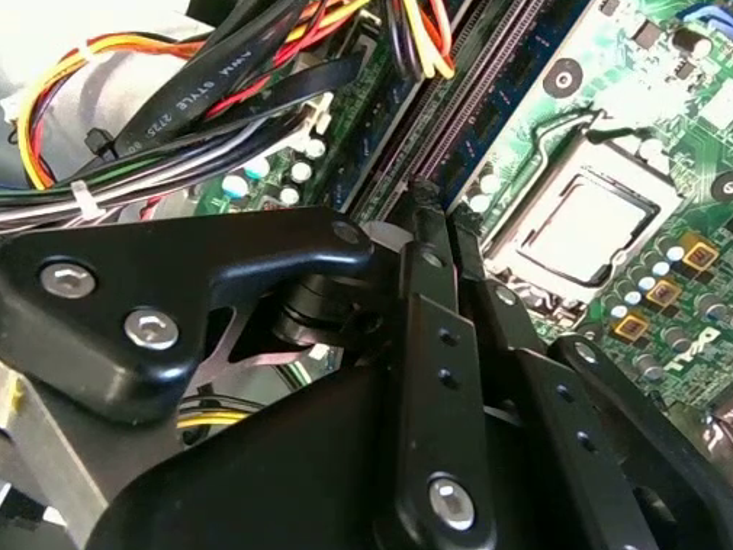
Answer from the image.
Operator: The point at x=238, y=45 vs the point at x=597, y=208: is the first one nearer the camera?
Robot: yep
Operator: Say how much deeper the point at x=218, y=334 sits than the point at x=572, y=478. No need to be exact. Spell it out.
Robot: two centimetres
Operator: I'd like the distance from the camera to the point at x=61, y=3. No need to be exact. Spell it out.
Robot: seventeen centimetres
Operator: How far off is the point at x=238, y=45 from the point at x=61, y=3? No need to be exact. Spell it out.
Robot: eleven centimetres
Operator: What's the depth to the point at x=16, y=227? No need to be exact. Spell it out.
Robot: twelve centimetres
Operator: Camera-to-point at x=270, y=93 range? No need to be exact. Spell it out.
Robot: twelve centimetres
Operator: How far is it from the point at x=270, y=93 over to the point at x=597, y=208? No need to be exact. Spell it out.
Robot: twelve centimetres
